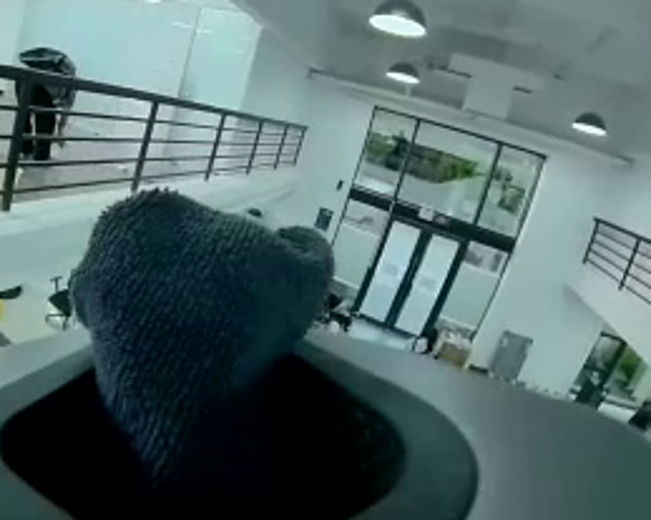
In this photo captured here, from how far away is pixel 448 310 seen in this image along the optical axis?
7510mm

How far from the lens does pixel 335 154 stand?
6695 millimetres

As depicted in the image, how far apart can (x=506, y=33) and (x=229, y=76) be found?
3602 millimetres

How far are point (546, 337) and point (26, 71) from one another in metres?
8.18

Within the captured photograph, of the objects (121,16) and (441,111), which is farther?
(441,111)

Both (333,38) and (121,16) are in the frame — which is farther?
(333,38)

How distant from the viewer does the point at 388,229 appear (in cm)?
714.7

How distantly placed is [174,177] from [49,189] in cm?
147.5

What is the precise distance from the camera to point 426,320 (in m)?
7.60

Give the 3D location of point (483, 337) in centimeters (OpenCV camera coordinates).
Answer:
(288.1, 146.6, 728.2)

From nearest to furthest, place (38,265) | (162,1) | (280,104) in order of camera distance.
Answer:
(38,265) < (162,1) < (280,104)

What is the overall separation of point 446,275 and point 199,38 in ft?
19.01

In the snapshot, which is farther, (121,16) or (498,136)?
(498,136)

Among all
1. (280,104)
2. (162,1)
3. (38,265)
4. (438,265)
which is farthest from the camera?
(438,265)

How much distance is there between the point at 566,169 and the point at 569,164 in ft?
0.30

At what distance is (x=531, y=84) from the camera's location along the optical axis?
4.63m

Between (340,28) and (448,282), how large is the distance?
487.6cm

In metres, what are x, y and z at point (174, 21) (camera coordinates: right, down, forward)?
(-1.805, -2.981, 3.897)

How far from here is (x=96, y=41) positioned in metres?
4.07

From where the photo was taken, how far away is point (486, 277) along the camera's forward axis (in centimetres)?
724.0

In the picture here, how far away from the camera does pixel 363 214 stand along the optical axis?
23.305 ft

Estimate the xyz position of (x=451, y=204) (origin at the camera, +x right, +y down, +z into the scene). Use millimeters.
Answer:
(2237, -905, 6897)

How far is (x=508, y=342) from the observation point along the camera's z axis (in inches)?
281.08
